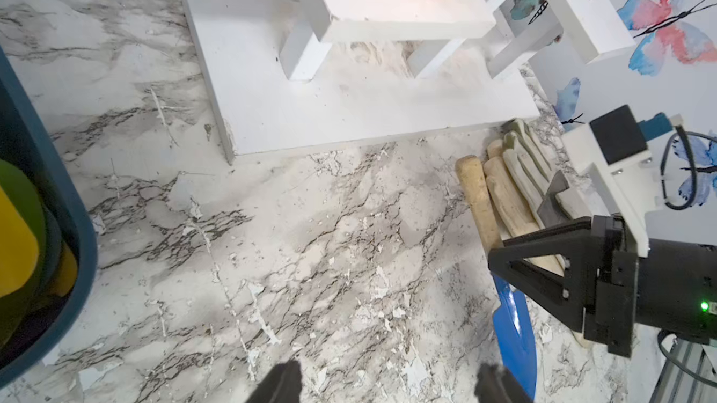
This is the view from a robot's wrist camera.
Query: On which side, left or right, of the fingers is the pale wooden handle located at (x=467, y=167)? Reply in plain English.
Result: In the photo, the pale wooden handle located at (x=467, y=167) is found to the right of the gripper.
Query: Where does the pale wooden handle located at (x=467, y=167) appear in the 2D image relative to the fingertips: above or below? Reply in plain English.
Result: The pale wooden handle located at (x=467, y=167) appears above the fingertips in the 2D image.
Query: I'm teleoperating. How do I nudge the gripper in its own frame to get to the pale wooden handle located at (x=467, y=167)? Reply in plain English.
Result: The TCP reaches the pale wooden handle located at (x=467, y=167) after a tool-frame translation of 0.095 m to the right, 0.097 m down and 0.326 m forward.
